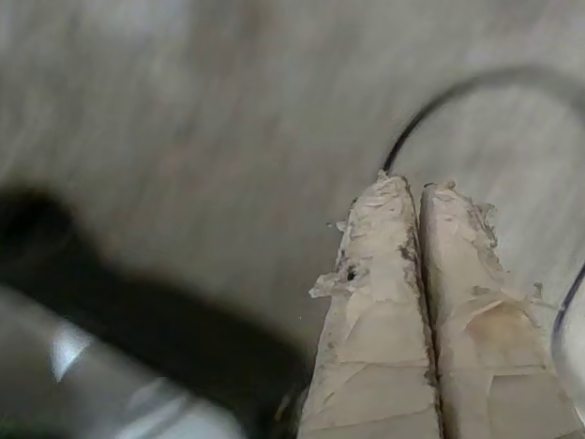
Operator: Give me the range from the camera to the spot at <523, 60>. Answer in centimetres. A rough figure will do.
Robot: 50
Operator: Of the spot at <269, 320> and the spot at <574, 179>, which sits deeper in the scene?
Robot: spot at <269, 320>
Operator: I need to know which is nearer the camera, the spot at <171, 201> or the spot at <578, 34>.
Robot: spot at <578, 34>
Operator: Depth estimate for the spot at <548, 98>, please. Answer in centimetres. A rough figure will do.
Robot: 50
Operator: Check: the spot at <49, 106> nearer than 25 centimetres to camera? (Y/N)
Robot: N
